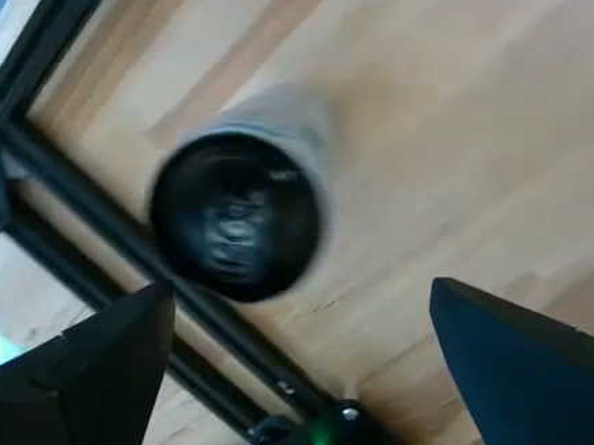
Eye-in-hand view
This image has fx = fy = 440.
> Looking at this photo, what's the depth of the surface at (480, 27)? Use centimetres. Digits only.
23.7
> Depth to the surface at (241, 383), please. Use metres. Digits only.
0.337
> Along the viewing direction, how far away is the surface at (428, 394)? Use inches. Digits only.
13.2
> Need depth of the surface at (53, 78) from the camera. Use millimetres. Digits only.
270
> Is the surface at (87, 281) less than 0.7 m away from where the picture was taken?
yes
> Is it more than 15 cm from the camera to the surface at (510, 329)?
no
